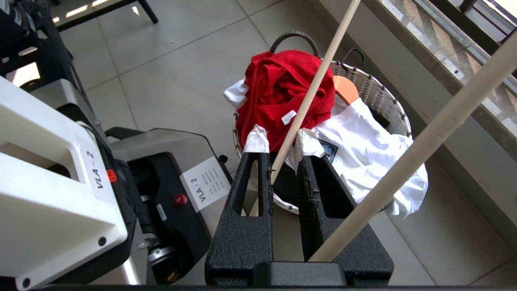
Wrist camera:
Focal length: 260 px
Q1. Were the laundry basket at column 377, row 98 exchanged with an item placed at the very middle of the picture, in which direction, left or right, would the item be carried?
A1. right

Q2. Which image half, right or left, should the arm drop a lid in so it is on the other side from the red button at column 180, row 198?
A2. right

